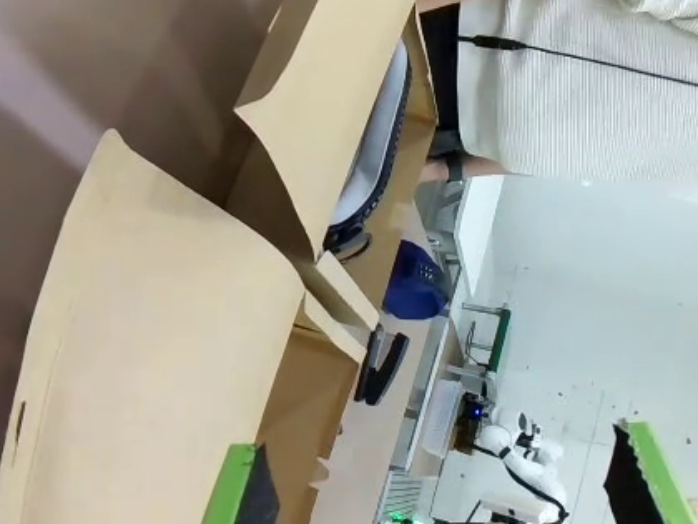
**Question:** Work out which of the point at [122, 117] and the navy pouch located at [416, 281] is closer to the camera.
**Answer:** Of the point at [122, 117] and the navy pouch located at [416, 281], the one in front from the camera's view is the point at [122, 117].

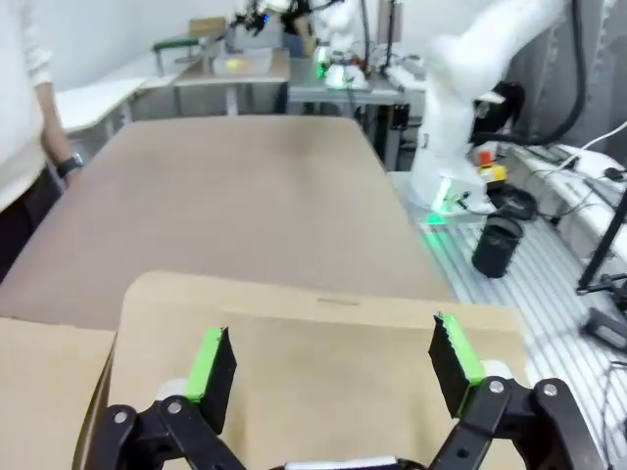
**Question:** Work out which of the point at [578, 313] and the point at [65, 280] is closer to the camera.
**Answer:** Of the point at [578, 313] and the point at [65, 280], the one in front from the camera's view is the point at [65, 280].

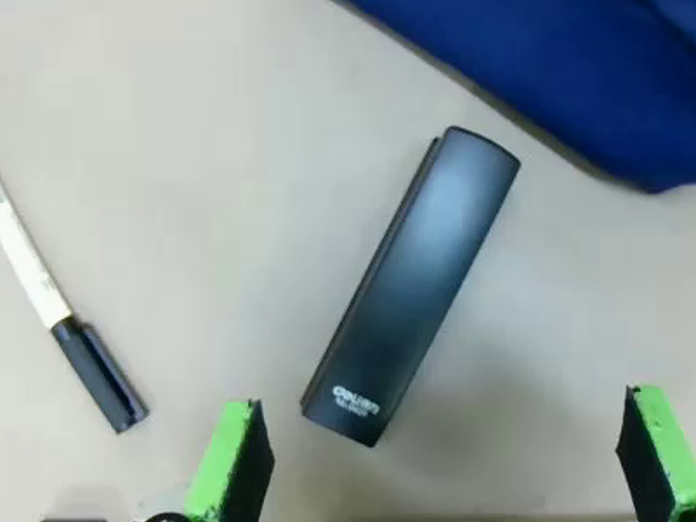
**Question:** Work out which of the black stapler located at [417, 285] and the point at [118, 73] is closer to the camera.
**Answer:** Of the black stapler located at [417, 285] and the point at [118, 73], the one in front from the camera's view is the black stapler located at [417, 285].

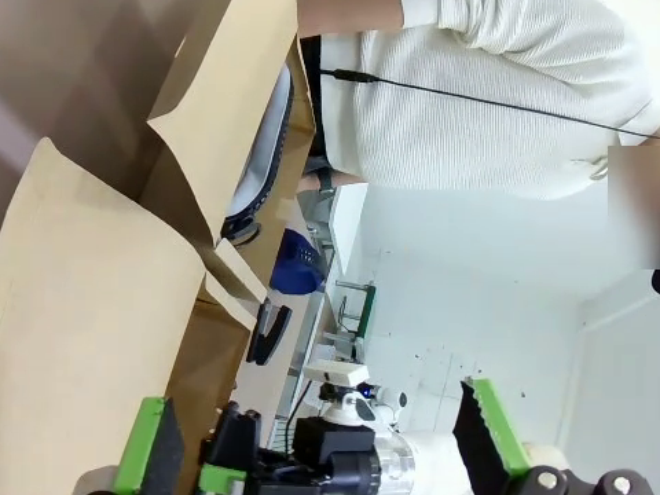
**Question:** Work out which of the grey pouch located at [263, 157] and the point at [98, 88] is closer to the camera.
**Answer:** Of the grey pouch located at [263, 157] and the point at [98, 88], the one in front from the camera's view is the point at [98, 88].

